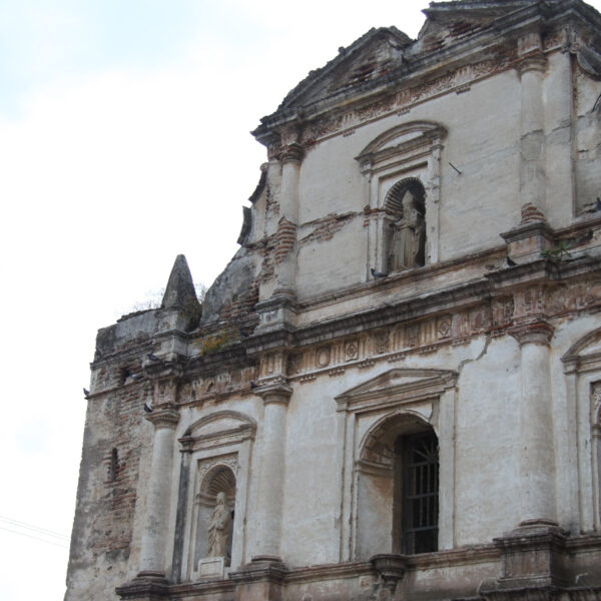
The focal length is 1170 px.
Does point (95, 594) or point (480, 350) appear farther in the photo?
point (95, 594)

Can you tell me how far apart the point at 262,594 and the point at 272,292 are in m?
4.20

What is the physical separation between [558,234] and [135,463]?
7.51 m

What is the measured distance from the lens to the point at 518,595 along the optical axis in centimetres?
1167

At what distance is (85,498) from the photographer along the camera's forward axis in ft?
59.2

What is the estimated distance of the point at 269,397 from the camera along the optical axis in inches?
605

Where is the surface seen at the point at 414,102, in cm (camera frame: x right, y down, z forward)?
(153, -267, 1573)

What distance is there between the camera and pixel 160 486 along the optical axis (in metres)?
16.4

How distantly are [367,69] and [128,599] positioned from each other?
320 inches

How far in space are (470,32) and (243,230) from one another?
4.71 metres

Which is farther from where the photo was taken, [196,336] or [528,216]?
[196,336]

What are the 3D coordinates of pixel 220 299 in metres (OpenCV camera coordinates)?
(-1.21, -0.01, 17.72)

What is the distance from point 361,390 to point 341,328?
34.4 inches

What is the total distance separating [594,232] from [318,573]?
5154 mm

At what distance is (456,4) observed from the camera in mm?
15570

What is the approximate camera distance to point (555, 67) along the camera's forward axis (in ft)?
46.8

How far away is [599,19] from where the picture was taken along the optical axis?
1458 centimetres

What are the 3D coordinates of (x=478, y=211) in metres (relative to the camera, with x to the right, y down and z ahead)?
(2.19, -1.09, 14.38)

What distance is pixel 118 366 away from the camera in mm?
18625

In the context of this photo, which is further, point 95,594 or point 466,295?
point 95,594

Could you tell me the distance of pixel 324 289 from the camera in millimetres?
15742
